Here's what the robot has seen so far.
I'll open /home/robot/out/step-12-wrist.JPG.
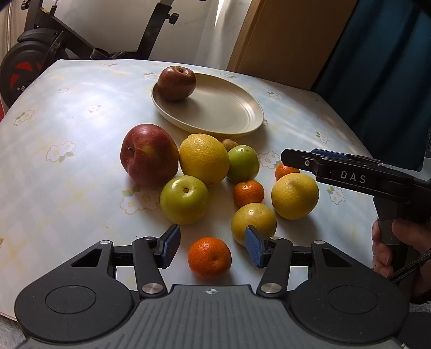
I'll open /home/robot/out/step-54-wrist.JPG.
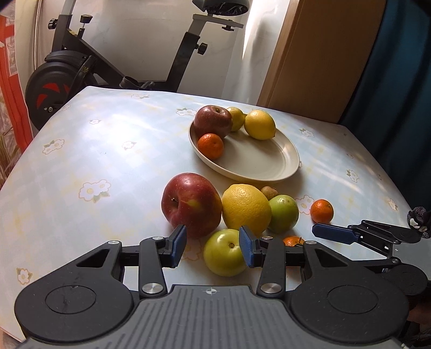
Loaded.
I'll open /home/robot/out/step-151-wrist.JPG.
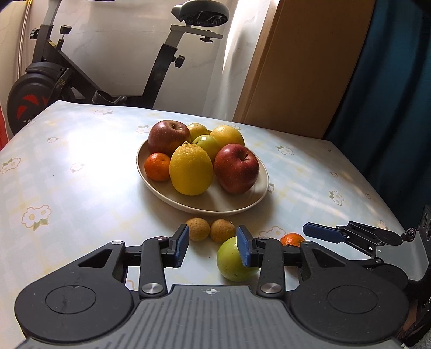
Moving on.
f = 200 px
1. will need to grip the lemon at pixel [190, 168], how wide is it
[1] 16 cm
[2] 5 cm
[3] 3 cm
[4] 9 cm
2
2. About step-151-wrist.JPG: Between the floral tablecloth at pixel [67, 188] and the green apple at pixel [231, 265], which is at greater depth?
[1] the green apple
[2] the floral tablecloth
2
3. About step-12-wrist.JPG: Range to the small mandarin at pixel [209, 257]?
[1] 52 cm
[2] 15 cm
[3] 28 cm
2
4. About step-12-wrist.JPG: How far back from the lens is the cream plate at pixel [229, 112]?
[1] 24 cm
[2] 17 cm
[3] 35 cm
3
